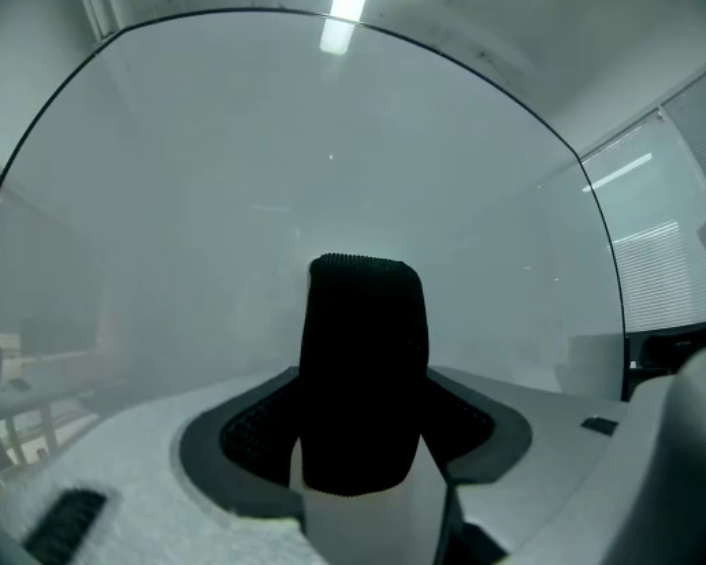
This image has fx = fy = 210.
distance camera the eraser @ 361,370
[A] 8 cm
[B] 17 cm
[C] 5 cm
[D] 11 cm
=> A
Pick the nearer of the spot at 411,260 and the spot at 500,99.
[A] the spot at 500,99
[B] the spot at 411,260
=> B
Ranking the spot at 192,208 and the spot at 298,160 by distance from the camera, which comes out farther?
[A] the spot at 298,160
[B] the spot at 192,208
=> A
Where along the depth axis is the spot at 448,155, counting from the camera?
[A] 5 cm
[B] 15 cm
[C] 7 cm
[D] 10 cm
=> B
What is the distance between the camera and the spot at 294,233?
[A] 10 cm
[B] 17 cm
=> A
what's the real distance the spot at 448,155 to the eraser @ 361,370
[A] 18 cm
[B] 26 cm
=> A
what is distance of the spot at 375,182 to the camera
[A] 12 cm
[B] 75 cm
[C] 22 cm
[D] 41 cm
=> A
